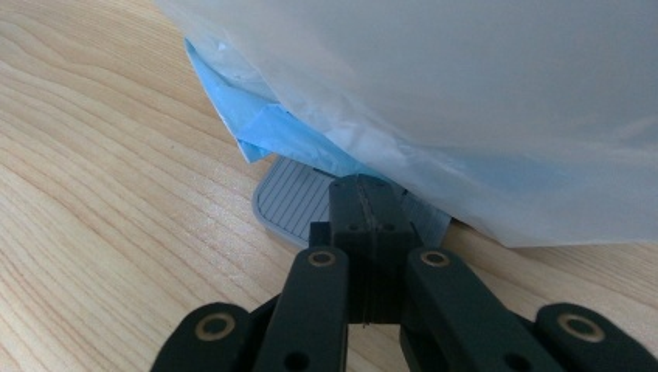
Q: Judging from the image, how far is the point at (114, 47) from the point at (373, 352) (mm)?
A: 245 mm
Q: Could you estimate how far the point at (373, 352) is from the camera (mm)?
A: 103 mm
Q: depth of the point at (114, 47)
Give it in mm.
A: 224 mm
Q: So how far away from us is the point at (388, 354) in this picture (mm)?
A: 102 mm
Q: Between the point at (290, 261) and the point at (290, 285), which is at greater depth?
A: the point at (290, 261)
